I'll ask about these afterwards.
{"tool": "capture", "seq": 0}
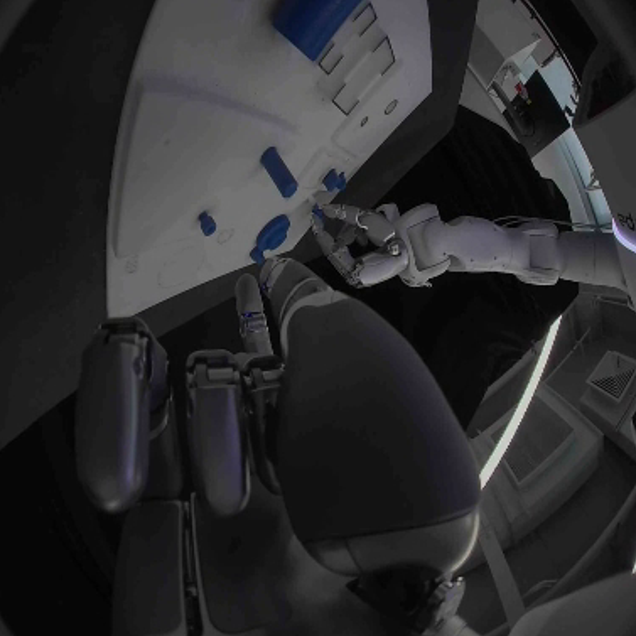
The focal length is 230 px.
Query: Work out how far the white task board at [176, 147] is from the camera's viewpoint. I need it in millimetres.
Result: 104 millimetres
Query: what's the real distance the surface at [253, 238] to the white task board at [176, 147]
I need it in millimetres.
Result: 206 millimetres
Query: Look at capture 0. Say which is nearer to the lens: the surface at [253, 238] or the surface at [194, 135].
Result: The surface at [194, 135]
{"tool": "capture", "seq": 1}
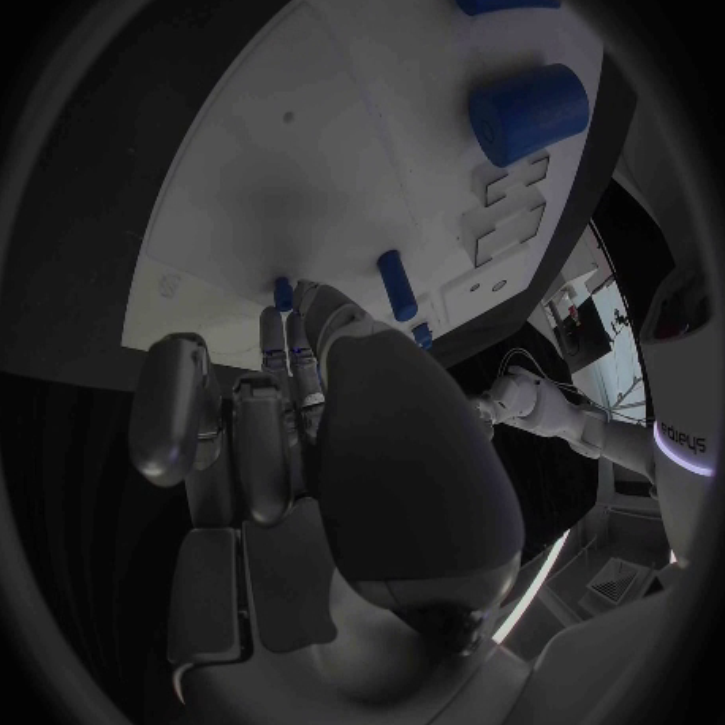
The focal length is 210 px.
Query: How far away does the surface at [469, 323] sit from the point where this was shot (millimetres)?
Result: 372 millimetres
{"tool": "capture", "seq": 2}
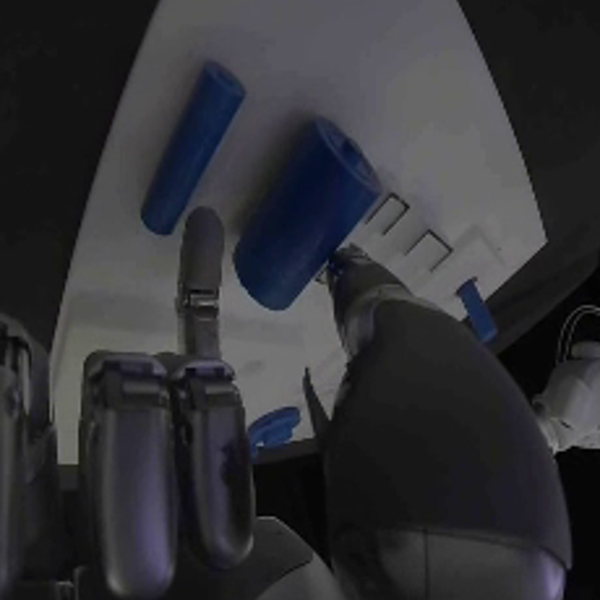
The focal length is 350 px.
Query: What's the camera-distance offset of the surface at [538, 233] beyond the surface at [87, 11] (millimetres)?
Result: 233 millimetres
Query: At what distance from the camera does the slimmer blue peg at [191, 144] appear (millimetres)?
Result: 96 millimetres
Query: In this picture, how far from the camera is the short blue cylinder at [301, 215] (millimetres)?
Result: 122 millimetres
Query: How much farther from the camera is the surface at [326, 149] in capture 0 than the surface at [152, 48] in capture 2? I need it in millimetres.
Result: 164 millimetres
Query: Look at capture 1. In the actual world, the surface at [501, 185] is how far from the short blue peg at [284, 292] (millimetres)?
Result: 146 millimetres
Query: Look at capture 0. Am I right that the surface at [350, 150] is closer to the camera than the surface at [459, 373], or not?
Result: Yes
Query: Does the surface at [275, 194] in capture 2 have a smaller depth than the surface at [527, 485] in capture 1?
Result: Yes
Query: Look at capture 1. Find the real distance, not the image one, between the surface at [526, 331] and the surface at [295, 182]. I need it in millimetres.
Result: 1547 millimetres
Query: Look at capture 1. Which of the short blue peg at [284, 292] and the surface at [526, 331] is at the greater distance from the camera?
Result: The surface at [526, 331]
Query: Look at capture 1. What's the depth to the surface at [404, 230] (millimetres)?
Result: 119 millimetres
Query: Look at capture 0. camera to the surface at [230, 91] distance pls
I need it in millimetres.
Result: 111 millimetres
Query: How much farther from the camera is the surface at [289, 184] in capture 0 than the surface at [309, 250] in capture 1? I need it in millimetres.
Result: 63 millimetres
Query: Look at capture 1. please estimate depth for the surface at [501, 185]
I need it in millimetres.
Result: 102 millimetres
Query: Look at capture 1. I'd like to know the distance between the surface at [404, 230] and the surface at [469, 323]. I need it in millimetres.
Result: 308 millimetres
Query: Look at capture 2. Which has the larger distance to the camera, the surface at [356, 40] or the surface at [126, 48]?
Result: The surface at [356, 40]
